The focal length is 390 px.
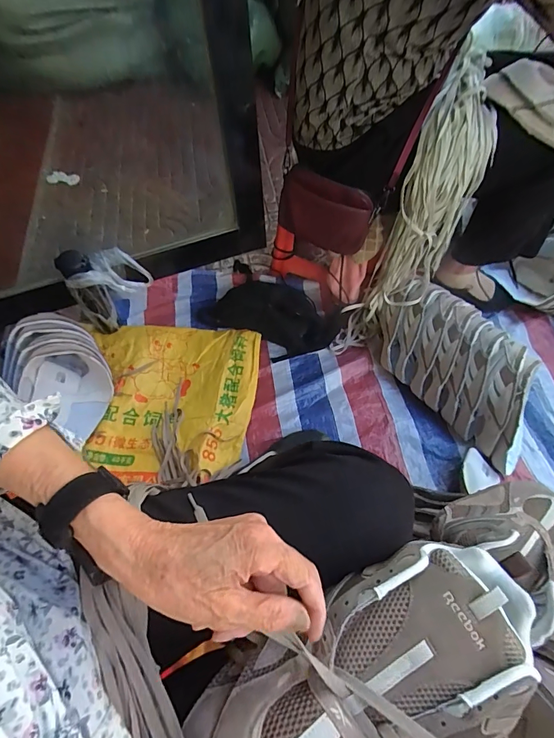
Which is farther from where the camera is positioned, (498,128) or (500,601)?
(498,128)

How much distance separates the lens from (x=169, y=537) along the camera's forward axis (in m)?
0.256

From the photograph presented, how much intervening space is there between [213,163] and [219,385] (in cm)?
85.4

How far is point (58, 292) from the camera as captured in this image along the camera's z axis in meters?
0.899

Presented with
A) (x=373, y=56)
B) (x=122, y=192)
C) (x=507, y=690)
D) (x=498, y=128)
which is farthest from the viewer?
(x=122, y=192)

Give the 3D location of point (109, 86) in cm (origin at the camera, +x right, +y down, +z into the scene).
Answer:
(-69.7, -117.3, 162.0)

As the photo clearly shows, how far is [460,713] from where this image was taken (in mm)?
255

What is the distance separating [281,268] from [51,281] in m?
0.559

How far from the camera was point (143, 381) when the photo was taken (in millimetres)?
903

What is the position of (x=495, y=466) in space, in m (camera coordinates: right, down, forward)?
(0.445, 0.198, 0.793)

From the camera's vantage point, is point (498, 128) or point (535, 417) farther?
point (535, 417)

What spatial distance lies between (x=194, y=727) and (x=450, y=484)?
66.9cm

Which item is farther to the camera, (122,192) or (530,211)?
(122,192)

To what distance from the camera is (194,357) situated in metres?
0.946

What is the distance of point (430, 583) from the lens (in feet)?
0.946

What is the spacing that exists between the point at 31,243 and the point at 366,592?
1321mm

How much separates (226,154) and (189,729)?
53.10 inches

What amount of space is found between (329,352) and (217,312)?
0.307m

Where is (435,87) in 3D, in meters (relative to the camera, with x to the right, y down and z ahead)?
(0.271, -0.482, 0.667)

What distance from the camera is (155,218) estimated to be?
1.231 meters

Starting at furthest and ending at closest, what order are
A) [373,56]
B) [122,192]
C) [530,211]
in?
1. [122,192]
2. [530,211]
3. [373,56]

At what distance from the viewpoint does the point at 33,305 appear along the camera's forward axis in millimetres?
911

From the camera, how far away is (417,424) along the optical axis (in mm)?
862
